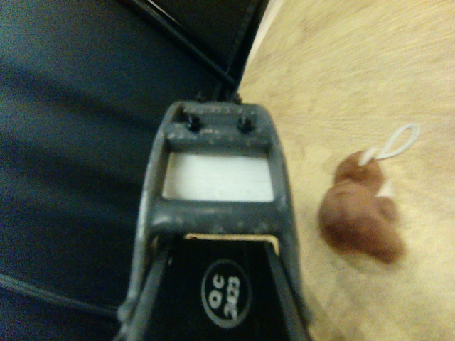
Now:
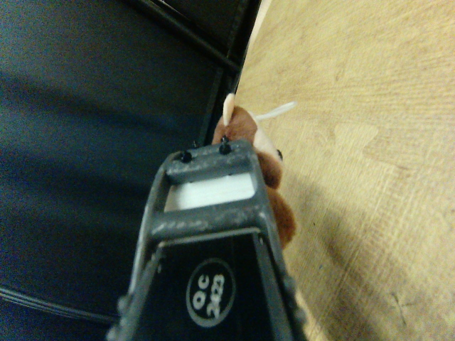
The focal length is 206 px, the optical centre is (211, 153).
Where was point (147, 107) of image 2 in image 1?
[150, 113]
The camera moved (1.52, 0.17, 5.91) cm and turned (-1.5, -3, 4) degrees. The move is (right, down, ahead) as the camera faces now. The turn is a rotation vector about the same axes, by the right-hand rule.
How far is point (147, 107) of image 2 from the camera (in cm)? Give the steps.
Same point in image 1: (150, 113)
Lens distortion: small
Corrected for the turn = (150, 113) rotated by (1.5, 3, -4) degrees = (158, 112)
Shift in x = 158 - 147 = 11 px
Pixels from centre = 158 - 211 = -53 px
Depth = (focal length · move right - pixels from centre · move ahead) / shift = (206 · 1.52 - (-53) · 5.91) / 11 = (313.12 - (-313.23)) / 11 = 626.35 / 11 = 56.9 cm
